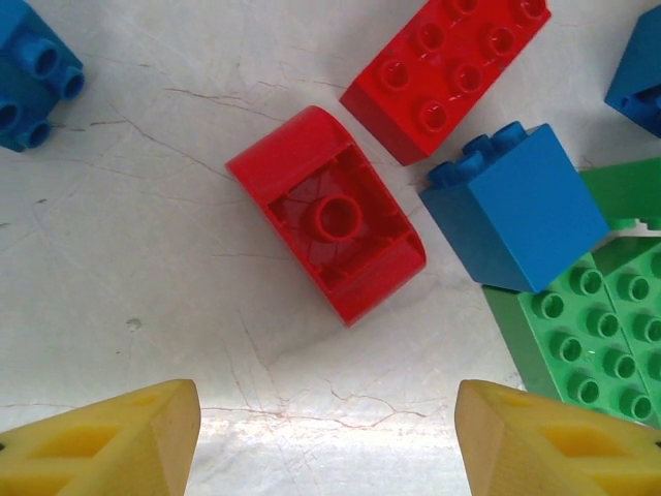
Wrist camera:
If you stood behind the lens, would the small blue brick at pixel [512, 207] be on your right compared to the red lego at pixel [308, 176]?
Yes.
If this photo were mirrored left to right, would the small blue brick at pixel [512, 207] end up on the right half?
No.
